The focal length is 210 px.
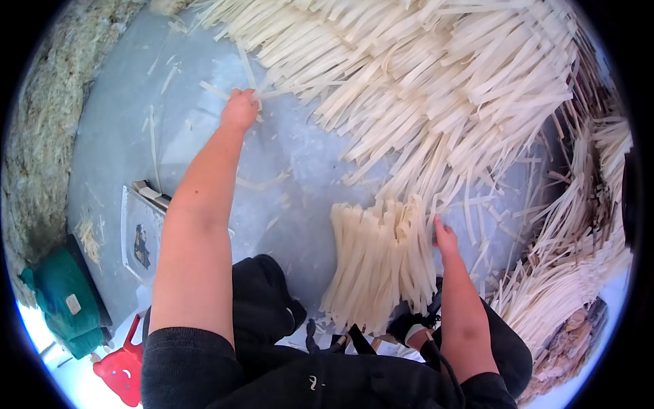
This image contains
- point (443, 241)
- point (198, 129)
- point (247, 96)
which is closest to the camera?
point (247, 96)

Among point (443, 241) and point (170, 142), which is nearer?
point (443, 241)

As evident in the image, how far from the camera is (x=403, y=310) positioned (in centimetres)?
59.6

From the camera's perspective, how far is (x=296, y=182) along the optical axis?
0.511m

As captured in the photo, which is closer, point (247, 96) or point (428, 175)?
point (247, 96)

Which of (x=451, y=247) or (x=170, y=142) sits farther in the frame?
(x=170, y=142)

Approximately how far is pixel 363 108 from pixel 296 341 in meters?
0.755

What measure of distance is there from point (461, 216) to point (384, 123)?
13.90 inches

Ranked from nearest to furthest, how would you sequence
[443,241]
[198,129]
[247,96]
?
[247,96] < [443,241] < [198,129]

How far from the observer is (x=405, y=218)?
44.5cm

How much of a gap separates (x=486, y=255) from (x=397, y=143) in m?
0.503

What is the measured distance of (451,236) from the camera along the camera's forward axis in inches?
17.85

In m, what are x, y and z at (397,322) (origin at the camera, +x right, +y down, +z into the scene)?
(0.263, 0.413, 0.592)

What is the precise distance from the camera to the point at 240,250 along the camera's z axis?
0.556 meters

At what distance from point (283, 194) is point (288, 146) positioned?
0.119 m

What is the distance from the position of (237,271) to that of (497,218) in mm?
786

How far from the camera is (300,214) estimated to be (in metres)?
0.530

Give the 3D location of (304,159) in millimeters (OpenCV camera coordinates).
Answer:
(-37, -100, 503)

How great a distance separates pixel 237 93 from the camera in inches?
15.31

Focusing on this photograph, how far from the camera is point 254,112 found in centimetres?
39.5

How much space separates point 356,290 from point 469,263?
0.398 m

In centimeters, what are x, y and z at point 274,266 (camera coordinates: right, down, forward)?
(-12.5, 17.8, 53.9)

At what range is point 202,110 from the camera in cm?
48.6
